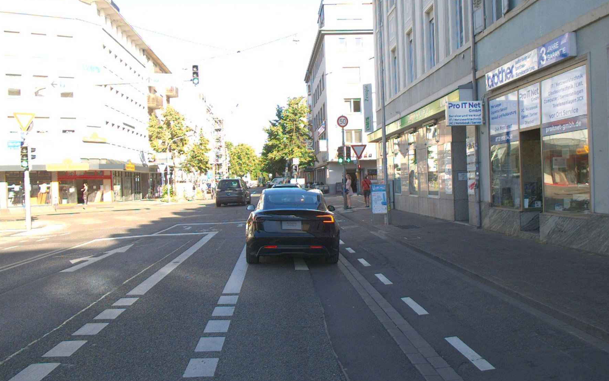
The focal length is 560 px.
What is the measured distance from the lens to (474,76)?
1502 centimetres

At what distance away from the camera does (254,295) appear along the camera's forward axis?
797 centimetres

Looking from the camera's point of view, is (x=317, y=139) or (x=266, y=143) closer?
(x=317, y=139)

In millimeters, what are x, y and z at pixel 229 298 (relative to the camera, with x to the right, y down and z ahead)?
(-1039, 1417, 7751)

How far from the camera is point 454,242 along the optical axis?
12.8m

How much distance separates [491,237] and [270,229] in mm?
5735

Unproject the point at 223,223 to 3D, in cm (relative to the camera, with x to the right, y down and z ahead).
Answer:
(-339, 129, 2344)

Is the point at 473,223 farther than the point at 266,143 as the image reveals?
No

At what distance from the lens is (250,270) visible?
33.8 feet

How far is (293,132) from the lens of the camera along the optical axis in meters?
62.2

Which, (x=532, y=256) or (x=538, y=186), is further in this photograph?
(x=538, y=186)

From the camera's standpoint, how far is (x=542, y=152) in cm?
1447

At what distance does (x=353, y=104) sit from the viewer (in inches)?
2477

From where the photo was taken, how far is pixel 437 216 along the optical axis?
1932 centimetres

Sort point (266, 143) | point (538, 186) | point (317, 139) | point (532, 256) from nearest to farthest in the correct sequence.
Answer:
point (532, 256), point (538, 186), point (317, 139), point (266, 143)

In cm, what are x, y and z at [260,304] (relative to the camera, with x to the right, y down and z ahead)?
(-58, 144, 741)

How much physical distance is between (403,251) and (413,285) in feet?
12.5

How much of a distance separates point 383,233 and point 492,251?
4.88 m

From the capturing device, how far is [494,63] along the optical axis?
1389 centimetres

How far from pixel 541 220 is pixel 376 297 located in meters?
6.15

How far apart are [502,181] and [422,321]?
9174 millimetres

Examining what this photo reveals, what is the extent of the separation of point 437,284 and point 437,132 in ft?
37.3

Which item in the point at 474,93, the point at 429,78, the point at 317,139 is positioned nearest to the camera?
the point at 474,93
